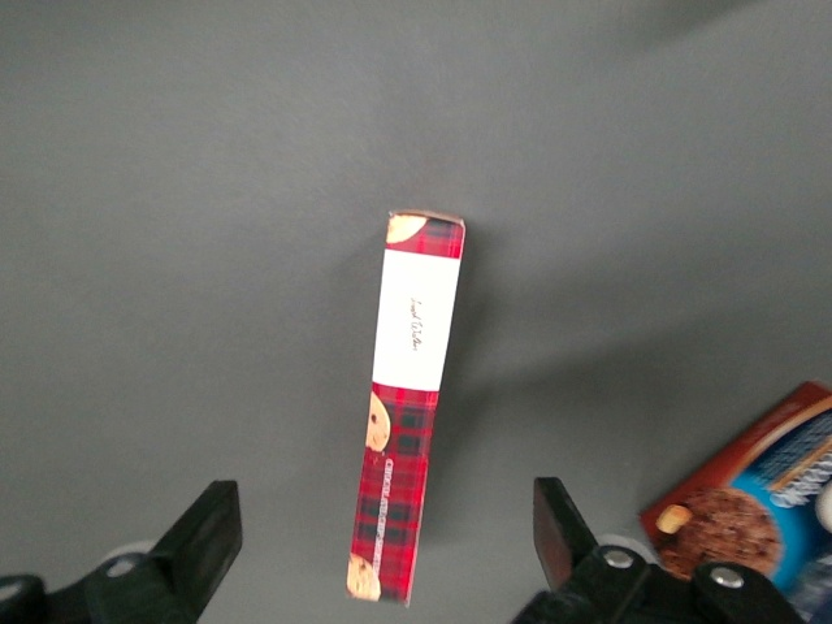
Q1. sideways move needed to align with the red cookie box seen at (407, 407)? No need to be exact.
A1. 6 mm to the right

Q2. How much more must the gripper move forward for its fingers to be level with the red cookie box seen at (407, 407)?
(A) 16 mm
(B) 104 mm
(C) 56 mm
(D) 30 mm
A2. B

